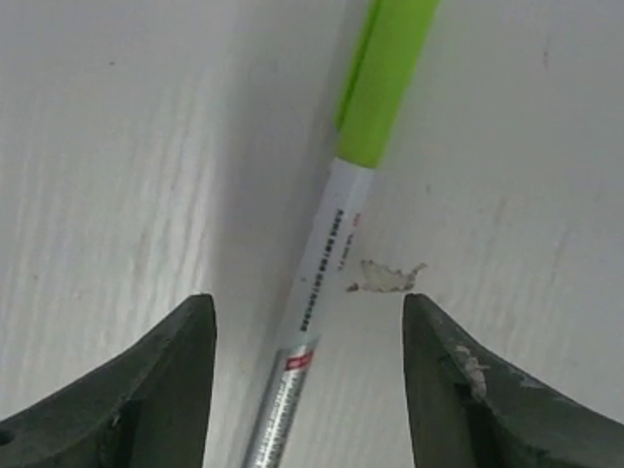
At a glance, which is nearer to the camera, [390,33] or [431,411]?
[431,411]

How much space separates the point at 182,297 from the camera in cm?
16.5

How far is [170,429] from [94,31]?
95mm

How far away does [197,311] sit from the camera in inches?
5.05

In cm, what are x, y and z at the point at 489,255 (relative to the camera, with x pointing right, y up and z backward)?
(4.3, -0.5, -16.0)

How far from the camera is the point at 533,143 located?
15.3 centimetres

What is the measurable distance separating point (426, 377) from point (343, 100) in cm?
6.8

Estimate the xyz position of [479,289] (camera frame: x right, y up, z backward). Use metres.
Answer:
(0.041, -0.013, -0.162)

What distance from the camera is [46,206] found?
0.525 ft

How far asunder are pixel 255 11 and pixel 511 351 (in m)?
0.103

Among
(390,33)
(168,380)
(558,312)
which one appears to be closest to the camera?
(168,380)

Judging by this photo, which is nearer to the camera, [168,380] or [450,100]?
[168,380]

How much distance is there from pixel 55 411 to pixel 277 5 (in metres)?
0.100

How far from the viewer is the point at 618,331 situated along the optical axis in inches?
6.45

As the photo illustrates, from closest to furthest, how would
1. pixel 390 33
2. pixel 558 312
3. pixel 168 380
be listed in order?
pixel 168 380 < pixel 390 33 < pixel 558 312

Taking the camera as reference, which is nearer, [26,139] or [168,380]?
[168,380]

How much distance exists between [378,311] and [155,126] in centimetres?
7.0

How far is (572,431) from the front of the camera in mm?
74

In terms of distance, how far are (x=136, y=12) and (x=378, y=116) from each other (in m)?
0.060

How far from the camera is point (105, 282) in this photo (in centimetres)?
16.4

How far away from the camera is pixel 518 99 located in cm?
15.1

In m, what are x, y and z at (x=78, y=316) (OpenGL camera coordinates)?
(-0.058, -0.021, -0.166)

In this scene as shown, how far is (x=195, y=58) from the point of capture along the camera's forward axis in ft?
0.495
